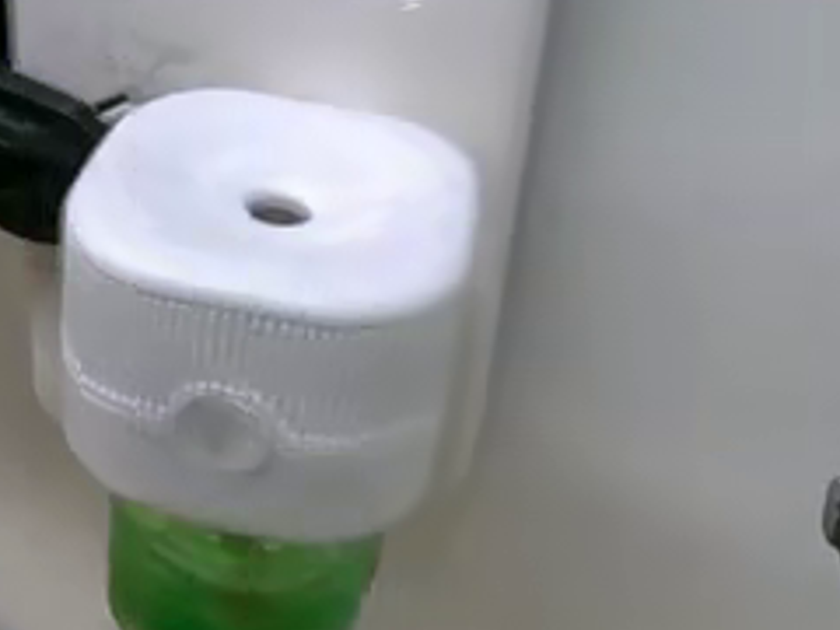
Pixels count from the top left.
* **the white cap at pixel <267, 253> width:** 5.5 centimetres
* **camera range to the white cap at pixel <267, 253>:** 18.6 centimetres
